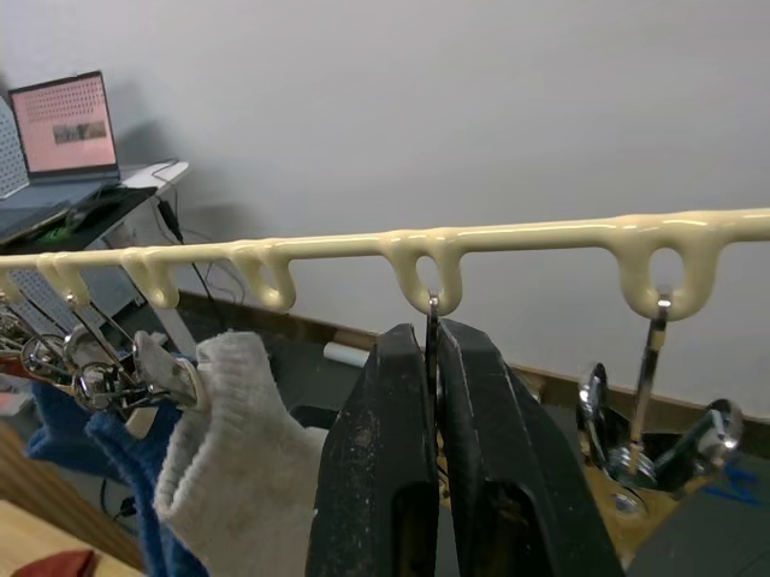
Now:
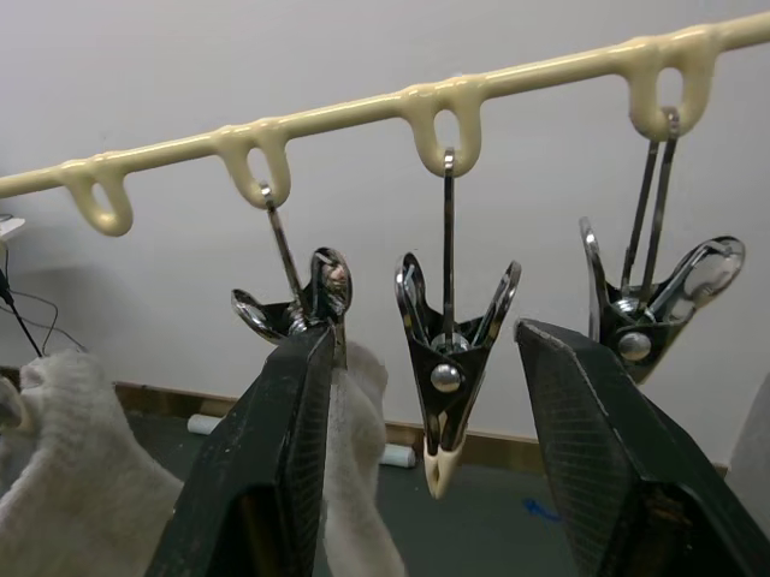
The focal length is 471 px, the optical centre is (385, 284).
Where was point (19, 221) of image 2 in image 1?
[184, 165]
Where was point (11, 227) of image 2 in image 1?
[178, 171]
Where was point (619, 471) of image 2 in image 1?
on the gripper
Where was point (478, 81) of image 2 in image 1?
moved
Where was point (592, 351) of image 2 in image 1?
on the gripper
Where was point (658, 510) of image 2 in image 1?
on the gripper
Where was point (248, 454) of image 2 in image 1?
on the gripper
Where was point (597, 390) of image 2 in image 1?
on the gripper
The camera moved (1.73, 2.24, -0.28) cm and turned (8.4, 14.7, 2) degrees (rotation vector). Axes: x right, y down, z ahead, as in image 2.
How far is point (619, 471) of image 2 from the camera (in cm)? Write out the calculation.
In image 1: it moves with the camera, so can't triangulate
Depth ~ 6.3 cm
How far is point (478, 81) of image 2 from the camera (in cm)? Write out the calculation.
In image 1: it moved, so can't triangulate
Depth ~ 14.1 cm
